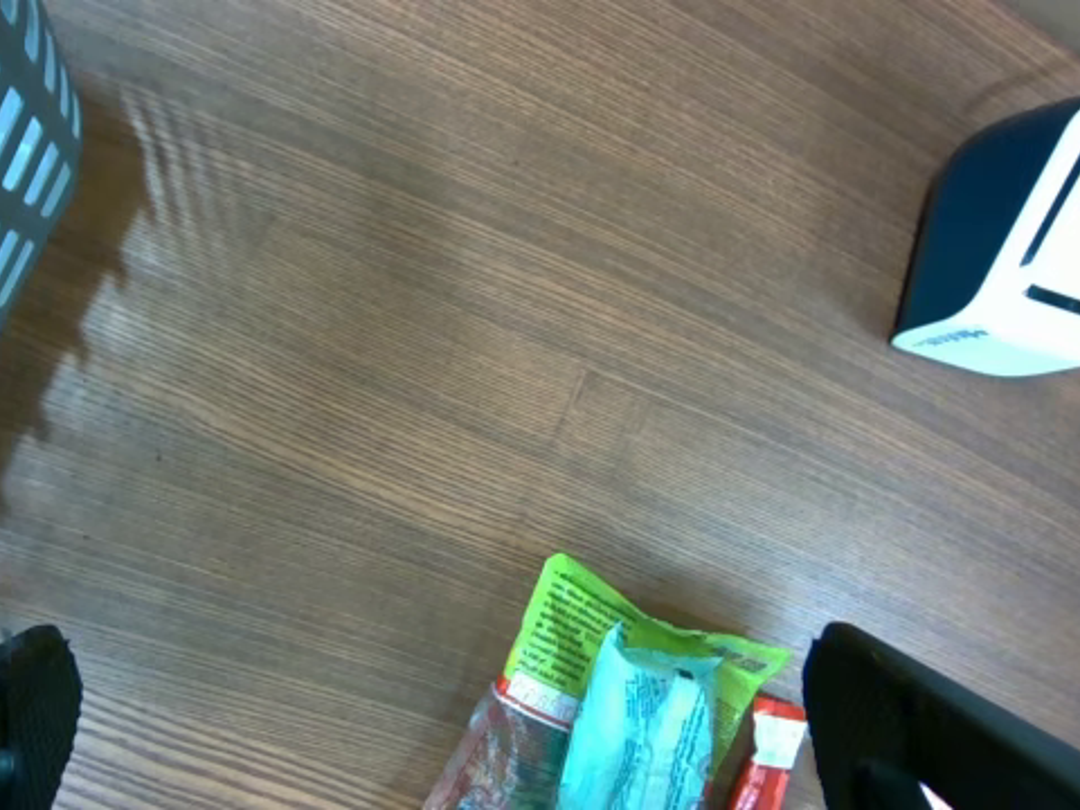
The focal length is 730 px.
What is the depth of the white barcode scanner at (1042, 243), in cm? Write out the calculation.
True size ≈ 13.2 cm
Edges: (1010, 375), (1079, 100)
Apparent size = √((1079 - 1010)² + (375 - 100)²) = 284 px
Depth = focal length × true size / apparent size = 730 × 13.2 / 284 = 33.9 cm
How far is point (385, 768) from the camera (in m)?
0.344
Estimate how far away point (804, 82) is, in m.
0.374
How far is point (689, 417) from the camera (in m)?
0.368
